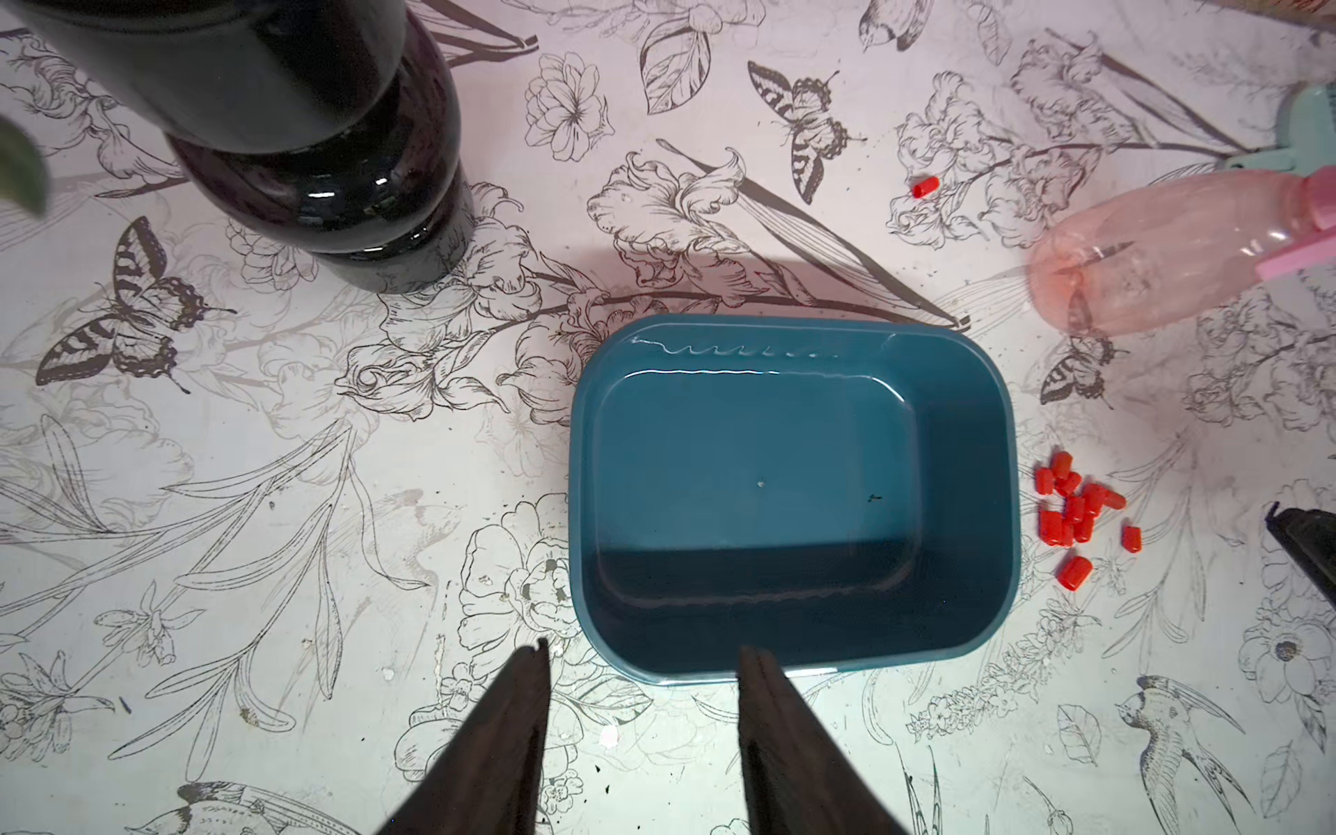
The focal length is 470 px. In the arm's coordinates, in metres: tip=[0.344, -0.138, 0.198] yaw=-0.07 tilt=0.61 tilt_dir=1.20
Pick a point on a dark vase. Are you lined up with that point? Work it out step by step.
Dark vase: pixel (325, 182)
Where the gripper would land if lowered vertically: (589, 555)
Gap right in the picture: about -0.102 m
Gap up in the picture: about 0.137 m
Picture right, in the arm's axes = (cos(yaw), sin(yaw)) = (cos(-0.07), sin(-0.07)) = (0.998, -0.070)
Picture up, in the arm's axes = (-sin(yaw), cos(yaw)) = (0.070, 0.998)
Move = gap right * picture right + gap up * picture up = -0.102 * (0.998, -0.070) + 0.137 * (0.070, 0.998) = (-0.092, 0.144) m
Goal = tip + move = (0.344, -0.138) + (-0.092, 0.144) = (0.252, 0.006) m
Distance to move = sqrt((-0.092)^2 + 0.144^2) = 0.171 m
Lined up (within 0.02 m)? 0.171 >= 0.02, so no
